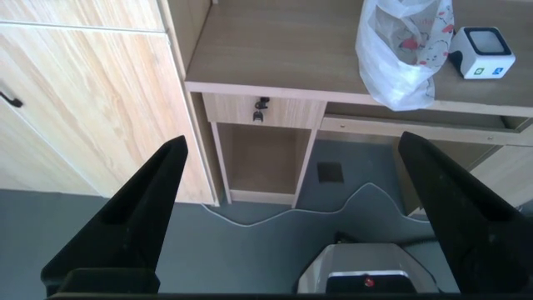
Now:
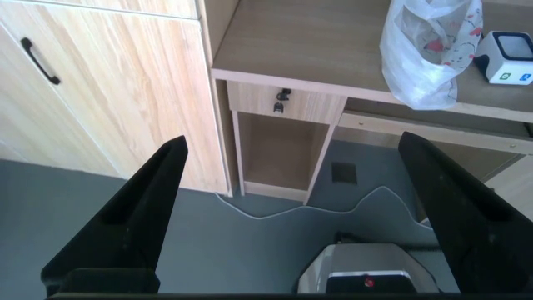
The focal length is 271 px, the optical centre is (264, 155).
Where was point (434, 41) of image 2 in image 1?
[408, 39]
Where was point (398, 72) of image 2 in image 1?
[375, 74]
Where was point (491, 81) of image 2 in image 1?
[466, 76]
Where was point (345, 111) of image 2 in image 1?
[325, 115]
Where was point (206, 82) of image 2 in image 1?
[180, 96]
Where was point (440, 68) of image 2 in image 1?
[417, 69]
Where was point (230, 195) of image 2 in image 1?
[216, 205]
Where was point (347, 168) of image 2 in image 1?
[333, 168]
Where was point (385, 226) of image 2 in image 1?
[374, 222]
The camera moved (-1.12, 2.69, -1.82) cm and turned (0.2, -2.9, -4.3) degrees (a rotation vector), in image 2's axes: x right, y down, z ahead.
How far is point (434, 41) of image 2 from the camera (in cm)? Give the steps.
Same point in image 1: (408, 39)
Lens distortion: small
Corrected for the turn = (408, 39) rotated by (-0.2, 2.9, 4.3) degrees = (434, 49)
Shift in y = 49 − 41 = 8 px, too small to triangulate
Estimated depth ≈ 69.3 cm
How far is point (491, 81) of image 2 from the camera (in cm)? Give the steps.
Same point in image 1: (466, 76)
Lens distortion: too large to triangulate
Estimated depth ≈ 62.0 cm
